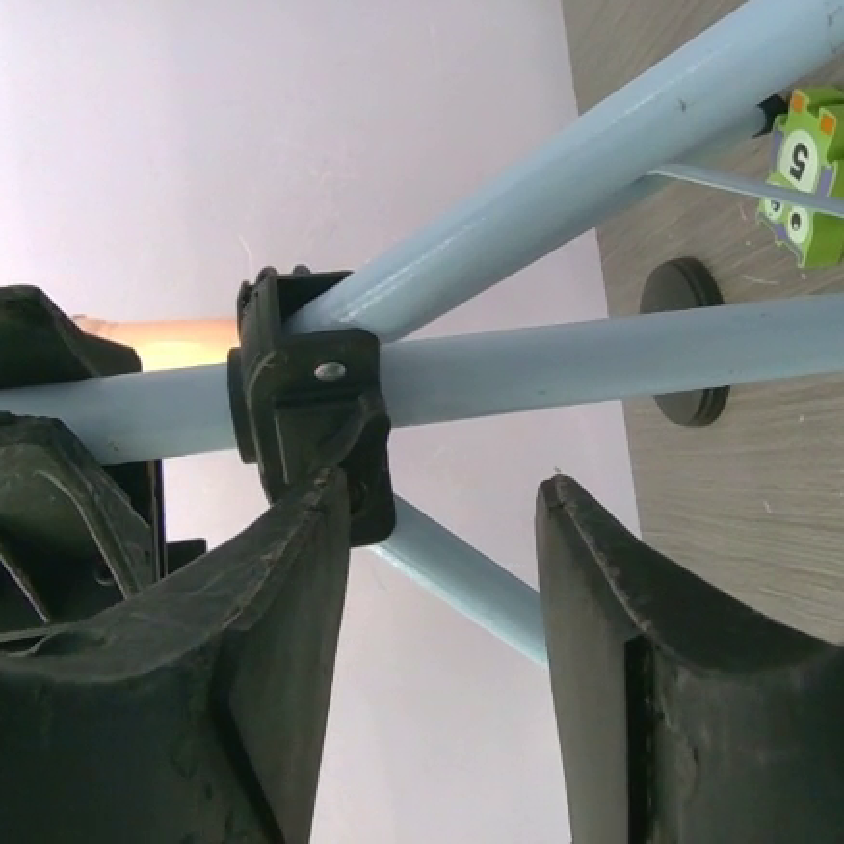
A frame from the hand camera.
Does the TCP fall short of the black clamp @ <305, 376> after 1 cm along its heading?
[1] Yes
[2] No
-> 1
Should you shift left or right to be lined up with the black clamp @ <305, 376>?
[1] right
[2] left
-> 2
